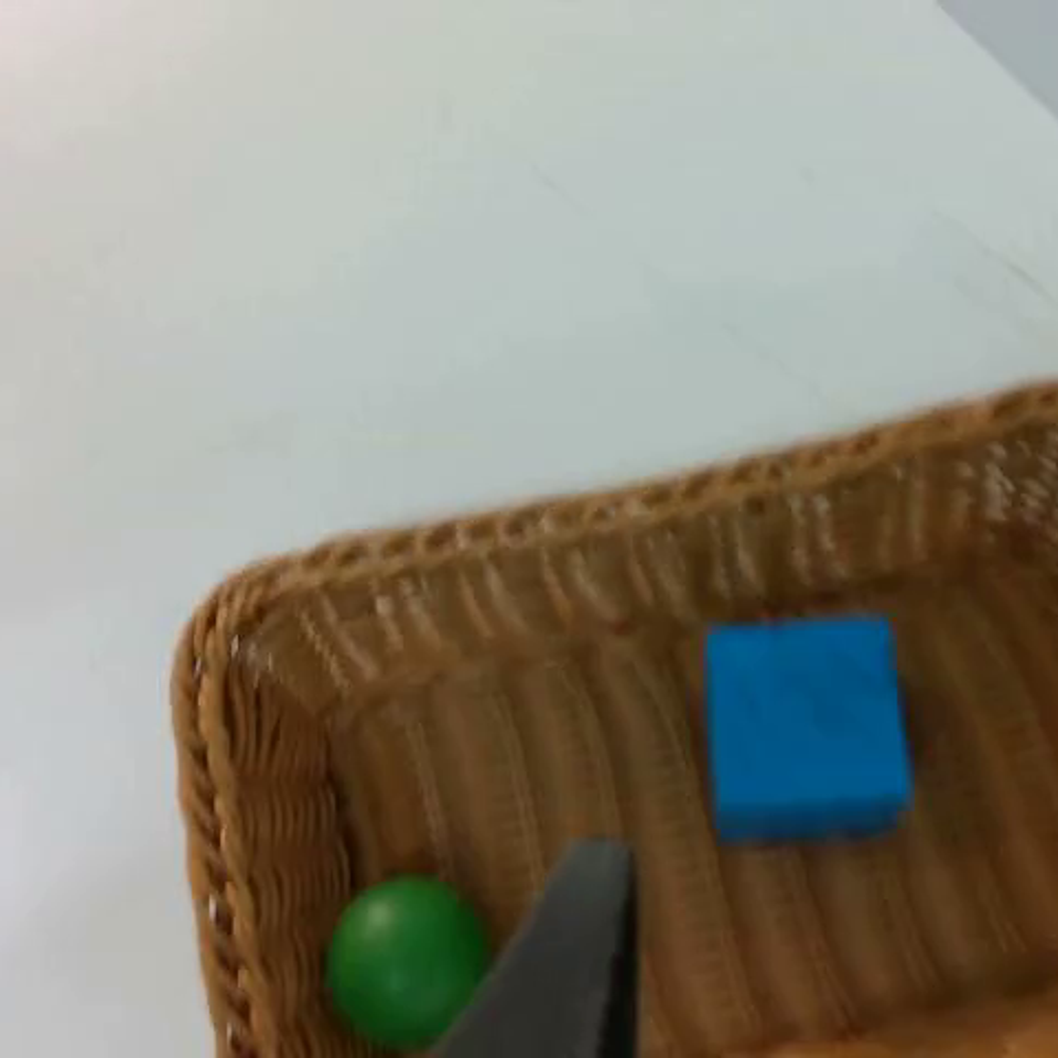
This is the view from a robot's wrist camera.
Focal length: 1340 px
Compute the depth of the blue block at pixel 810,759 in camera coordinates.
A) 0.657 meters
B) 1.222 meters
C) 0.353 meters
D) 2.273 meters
C)
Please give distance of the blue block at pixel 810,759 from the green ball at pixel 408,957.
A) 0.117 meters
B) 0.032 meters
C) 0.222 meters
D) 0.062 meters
A)
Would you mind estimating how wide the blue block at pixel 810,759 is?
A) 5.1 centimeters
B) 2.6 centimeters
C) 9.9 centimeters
A)
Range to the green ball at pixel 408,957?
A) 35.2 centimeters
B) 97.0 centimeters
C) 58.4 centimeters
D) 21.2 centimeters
A)
